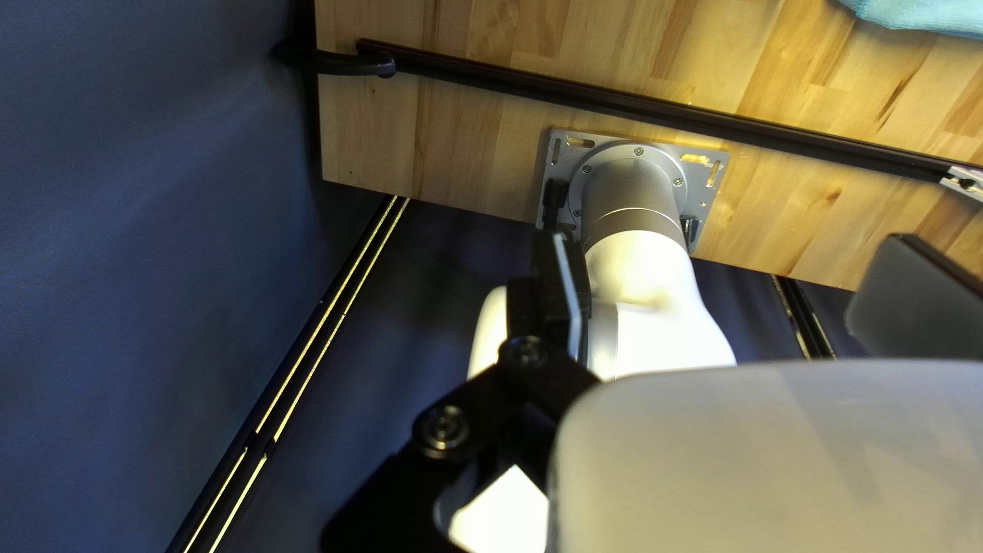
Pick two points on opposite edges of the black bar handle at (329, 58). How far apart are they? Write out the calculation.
True size: about 11.9 cm
Edges: (272, 51), (396, 68)
Size in pixels = sqrt((396 - 272)^2 + (68 - 51)^2) = 125 px
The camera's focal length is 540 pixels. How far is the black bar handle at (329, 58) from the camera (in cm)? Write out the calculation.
Distance = focal length * true size / size in pixels = 540 * 11.9 / 125 = 51.4 cm
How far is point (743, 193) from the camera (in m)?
0.571
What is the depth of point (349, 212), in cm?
83.2
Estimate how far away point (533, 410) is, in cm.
9.8
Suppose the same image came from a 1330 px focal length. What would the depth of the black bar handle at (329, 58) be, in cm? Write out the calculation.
Distance = focal length * true size / size in pixels = 1330 * 11.9 / 125 = 126.6 cm
